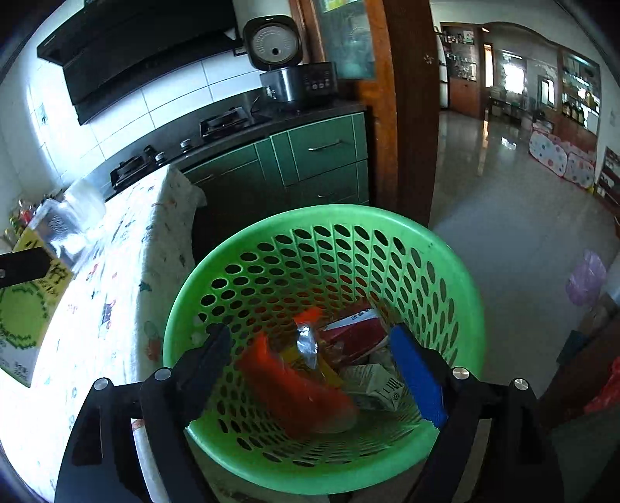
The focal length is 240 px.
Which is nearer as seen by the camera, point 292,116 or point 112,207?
point 112,207

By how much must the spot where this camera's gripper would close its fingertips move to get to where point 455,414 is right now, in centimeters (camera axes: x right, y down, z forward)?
(4.2, 0.8, -8.0)

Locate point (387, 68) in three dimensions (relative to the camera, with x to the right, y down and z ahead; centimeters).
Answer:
(27.4, -68.0, 58.9)

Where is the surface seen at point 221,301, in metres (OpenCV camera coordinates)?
(-0.098, 0.043, 0.252)

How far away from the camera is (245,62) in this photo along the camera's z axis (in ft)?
2.804

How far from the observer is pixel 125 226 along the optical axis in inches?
13.10

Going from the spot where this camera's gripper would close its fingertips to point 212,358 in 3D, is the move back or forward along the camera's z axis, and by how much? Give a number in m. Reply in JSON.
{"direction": "back", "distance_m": 0.043}

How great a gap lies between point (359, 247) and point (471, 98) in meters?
5.138

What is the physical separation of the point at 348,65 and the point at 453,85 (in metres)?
4.373

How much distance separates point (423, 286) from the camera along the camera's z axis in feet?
0.741

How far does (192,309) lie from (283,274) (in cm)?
12.9

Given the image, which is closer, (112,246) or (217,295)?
(217,295)

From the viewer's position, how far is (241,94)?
3.156 feet

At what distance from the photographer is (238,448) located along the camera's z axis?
12.1cm

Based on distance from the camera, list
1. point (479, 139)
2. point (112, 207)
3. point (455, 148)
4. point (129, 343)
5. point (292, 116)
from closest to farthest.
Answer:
point (129, 343) < point (112, 207) < point (292, 116) < point (455, 148) < point (479, 139)

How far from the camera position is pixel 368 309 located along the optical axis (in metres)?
0.274

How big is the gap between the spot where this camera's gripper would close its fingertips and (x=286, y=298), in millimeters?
203

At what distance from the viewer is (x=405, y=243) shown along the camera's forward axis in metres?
0.231

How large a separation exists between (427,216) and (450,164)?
48.45 inches

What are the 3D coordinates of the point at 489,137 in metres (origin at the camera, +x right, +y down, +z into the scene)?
(2.685, -1.874, 2.413)

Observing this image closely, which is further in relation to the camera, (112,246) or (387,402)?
(112,246)

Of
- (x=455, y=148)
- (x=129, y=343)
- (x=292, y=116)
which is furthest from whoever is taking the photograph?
(x=455, y=148)

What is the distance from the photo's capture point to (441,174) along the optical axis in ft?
5.740

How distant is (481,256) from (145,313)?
1.446 metres

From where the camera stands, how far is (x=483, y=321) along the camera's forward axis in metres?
0.136

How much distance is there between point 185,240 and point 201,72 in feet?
3.309

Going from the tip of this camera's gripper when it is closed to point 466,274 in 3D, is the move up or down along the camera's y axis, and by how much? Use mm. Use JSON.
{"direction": "up", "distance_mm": 27}
